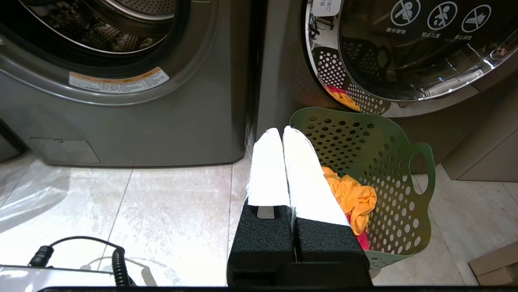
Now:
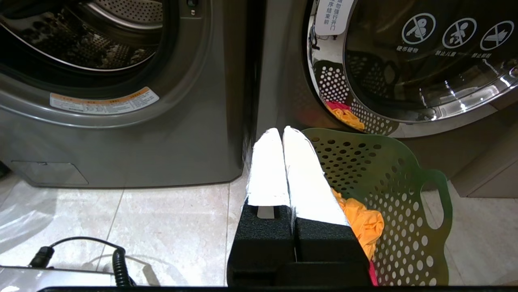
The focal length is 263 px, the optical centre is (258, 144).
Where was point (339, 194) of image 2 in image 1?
[335, 173]
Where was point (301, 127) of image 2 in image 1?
[300, 106]
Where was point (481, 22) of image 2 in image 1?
[461, 5]
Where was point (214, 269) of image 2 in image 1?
[218, 241]
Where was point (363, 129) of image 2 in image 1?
[358, 111]
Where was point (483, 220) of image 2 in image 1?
[472, 201]
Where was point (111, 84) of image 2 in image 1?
[125, 64]
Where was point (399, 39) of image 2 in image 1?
[388, 22]
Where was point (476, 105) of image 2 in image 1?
[460, 85]
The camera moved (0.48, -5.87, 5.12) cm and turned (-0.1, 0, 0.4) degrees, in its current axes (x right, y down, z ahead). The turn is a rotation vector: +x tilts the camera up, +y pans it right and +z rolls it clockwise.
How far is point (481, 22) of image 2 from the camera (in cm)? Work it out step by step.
Same point in image 1: (461, 5)
Lens distortion: small
With the camera's turn undone = (461, 5) rotated by (0.1, 0, -0.4) degrees = (460, 3)
Disparity in x = 460 - 481 = -21 px
Pixels from centre = 460 - 258 = 202 px
Depth = (focal length * move right - pixels from centre * move ahead) / disparity = (263 * 0.48 - 202 * 5.12) / (-21) = (126.24 - 1034.24) / (-21) = -908 / (-21) = 43.2 cm
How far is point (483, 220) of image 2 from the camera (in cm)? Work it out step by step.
Same point in image 1: (472, 201)
Lens distortion: too large to triangulate
Depth ≈ 84.6 cm
